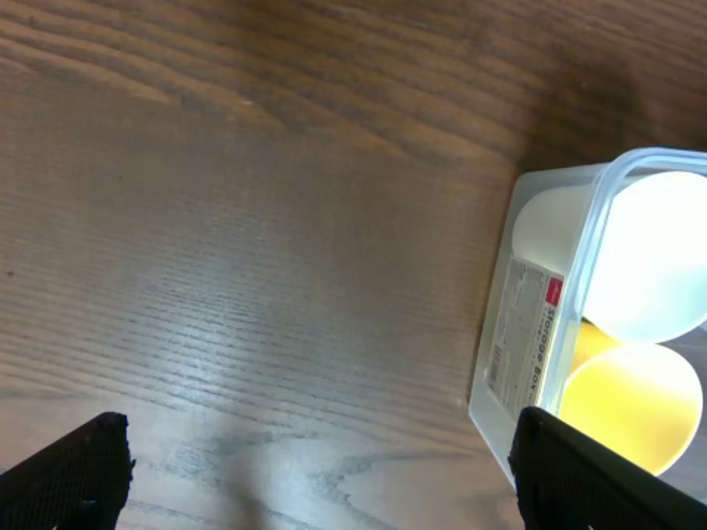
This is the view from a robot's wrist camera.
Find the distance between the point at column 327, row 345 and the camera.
30 cm
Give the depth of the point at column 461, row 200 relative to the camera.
29 cm
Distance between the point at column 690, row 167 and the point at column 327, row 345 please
20 cm
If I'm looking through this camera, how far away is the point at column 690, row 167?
22 cm
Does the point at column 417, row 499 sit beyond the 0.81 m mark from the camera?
No
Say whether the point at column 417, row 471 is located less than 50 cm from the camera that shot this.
Yes
